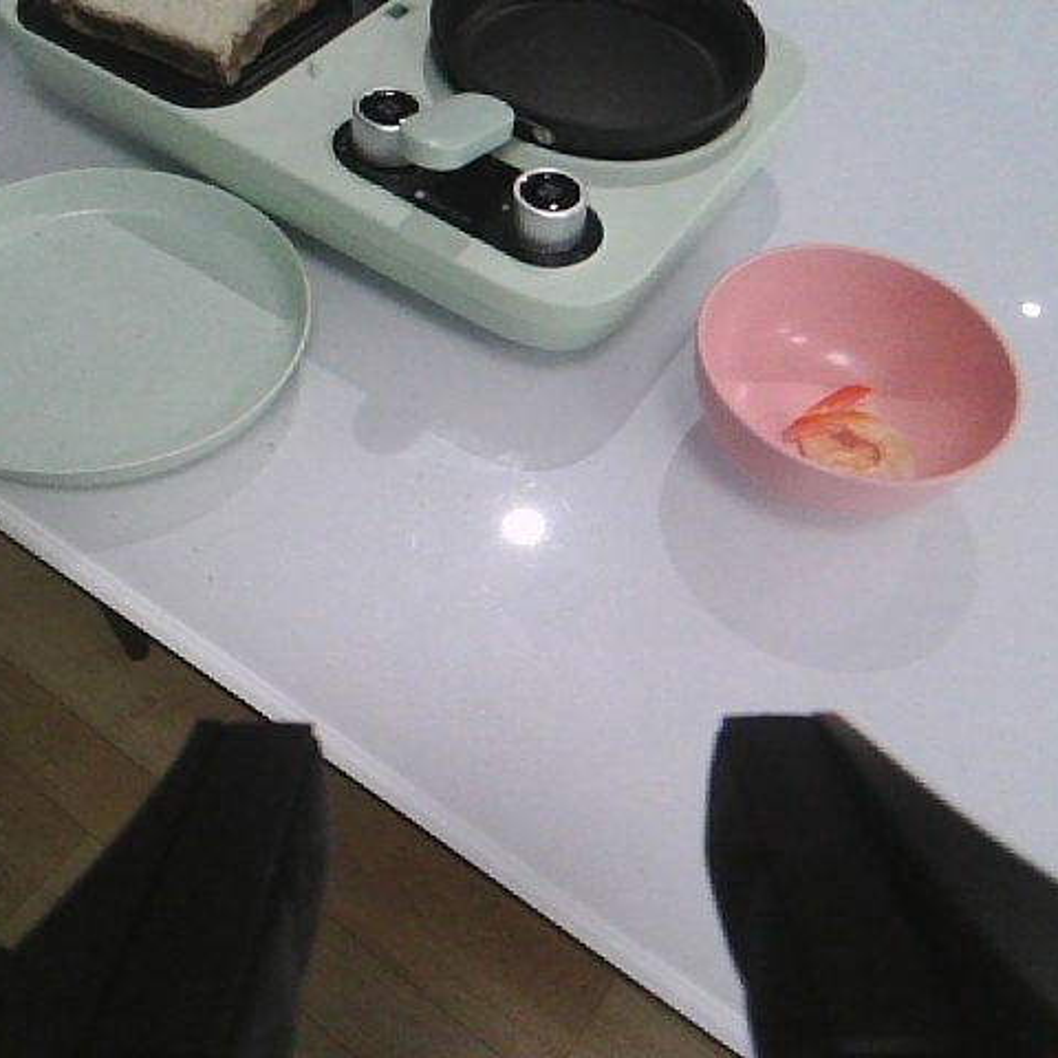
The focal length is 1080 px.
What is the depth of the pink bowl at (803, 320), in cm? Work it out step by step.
Real span ≈ 13.3 cm
Edge pixels: (699, 379), (1017, 379)
Span in the image = 1017 - 699 = 318 px
Depth = focal length · real span / span in the image = 1080 · 13.3 / 318 = 45.2 cm
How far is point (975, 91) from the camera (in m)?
0.665
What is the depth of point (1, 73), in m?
0.596
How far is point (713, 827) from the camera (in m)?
0.113
